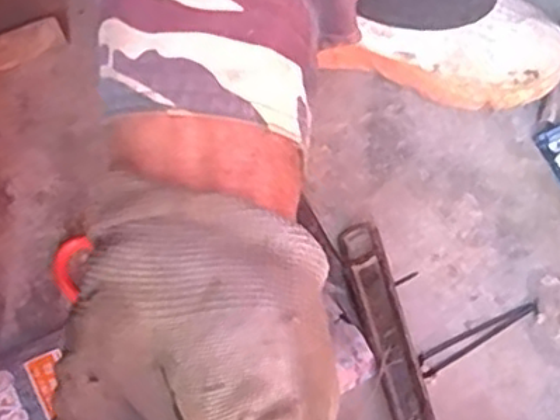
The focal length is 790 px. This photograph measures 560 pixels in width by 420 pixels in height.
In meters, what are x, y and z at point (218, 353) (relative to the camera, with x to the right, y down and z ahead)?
(-0.016, 0.040, 0.223)

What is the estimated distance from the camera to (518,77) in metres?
0.59

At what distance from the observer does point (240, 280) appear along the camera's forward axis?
9.28 inches

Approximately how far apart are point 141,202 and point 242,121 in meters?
0.04

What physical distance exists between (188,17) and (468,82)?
1.210ft

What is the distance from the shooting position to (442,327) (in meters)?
0.54

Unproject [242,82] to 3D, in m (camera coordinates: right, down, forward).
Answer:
(-0.011, -0.042, 0.269)

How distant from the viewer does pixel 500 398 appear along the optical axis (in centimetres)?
50.7

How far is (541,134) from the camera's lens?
600mm

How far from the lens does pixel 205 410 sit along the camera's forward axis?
223mm

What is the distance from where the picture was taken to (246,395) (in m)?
0.22

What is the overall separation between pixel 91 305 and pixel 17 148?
0.43 meters

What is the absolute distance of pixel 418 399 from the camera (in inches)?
19.22

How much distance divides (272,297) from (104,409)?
6.8 centimetres

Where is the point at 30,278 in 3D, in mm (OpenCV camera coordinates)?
(-175, 50, 587)

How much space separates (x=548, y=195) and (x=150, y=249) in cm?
41.0

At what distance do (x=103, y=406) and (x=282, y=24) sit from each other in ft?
0.46

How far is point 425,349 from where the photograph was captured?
52.7 cm
